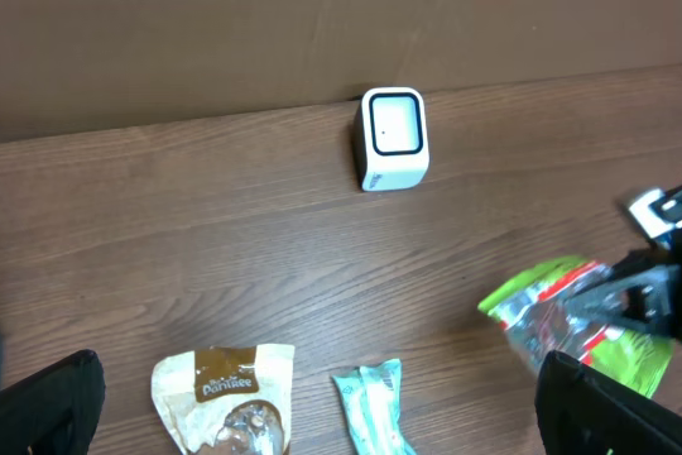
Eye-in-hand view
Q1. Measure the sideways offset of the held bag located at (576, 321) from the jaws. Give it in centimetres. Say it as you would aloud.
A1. twenty-four centimetres to the right

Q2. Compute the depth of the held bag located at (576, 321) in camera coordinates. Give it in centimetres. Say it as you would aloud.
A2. thirty-eight centimetres

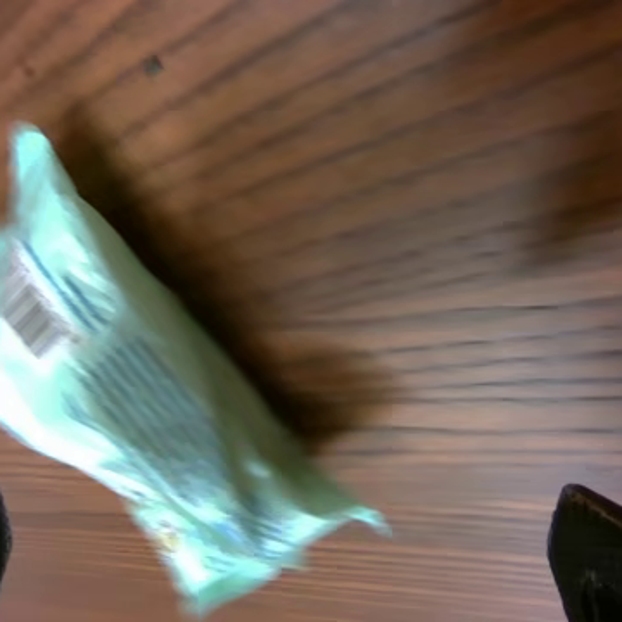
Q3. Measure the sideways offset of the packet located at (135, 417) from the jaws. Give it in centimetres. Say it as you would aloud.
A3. three centimetres to the left

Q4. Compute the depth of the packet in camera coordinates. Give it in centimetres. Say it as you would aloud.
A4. twelve centimetres

